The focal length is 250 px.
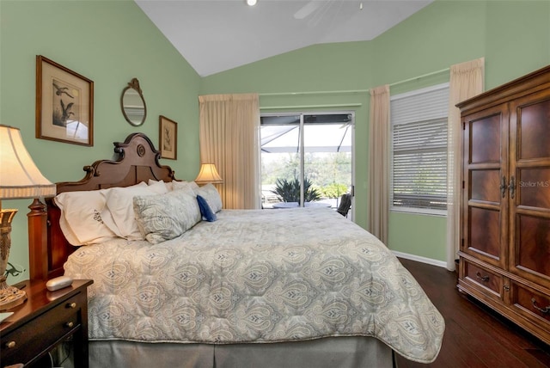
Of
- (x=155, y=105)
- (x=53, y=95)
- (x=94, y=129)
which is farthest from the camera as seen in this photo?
(x=155, y=105)

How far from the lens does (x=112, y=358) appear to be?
1.40 meters

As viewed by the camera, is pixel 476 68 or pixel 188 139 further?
pixel 188 139

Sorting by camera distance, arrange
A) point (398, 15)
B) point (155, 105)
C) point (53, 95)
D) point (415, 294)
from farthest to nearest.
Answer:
point (398, 15)
point (155, 105)
point (53, 95)
point (415, 294)

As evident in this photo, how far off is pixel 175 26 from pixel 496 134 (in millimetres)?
3342

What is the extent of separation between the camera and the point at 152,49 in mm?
2705

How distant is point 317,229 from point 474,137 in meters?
1.73

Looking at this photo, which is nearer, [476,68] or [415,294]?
[415,294]

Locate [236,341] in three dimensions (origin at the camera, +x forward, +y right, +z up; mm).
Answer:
(1349, -205, -847)

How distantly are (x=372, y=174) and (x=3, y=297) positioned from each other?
3.85 metres

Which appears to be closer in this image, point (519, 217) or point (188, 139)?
point (519, 217)

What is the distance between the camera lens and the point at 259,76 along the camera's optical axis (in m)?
4.02

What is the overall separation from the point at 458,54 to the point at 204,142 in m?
3.63

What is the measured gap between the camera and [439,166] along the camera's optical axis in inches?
130

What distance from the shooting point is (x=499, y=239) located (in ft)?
6.64

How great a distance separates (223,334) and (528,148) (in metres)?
2.39

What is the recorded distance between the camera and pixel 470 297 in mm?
2367

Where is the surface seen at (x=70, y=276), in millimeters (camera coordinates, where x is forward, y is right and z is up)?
(1433, -1165, -527)

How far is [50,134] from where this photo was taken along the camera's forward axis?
156 centimetres

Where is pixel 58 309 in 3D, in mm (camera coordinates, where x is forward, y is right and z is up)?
(1100, -951, -548)

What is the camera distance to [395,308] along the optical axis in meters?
1.29

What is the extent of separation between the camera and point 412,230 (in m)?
3.52

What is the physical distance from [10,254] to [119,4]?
6.91 feet
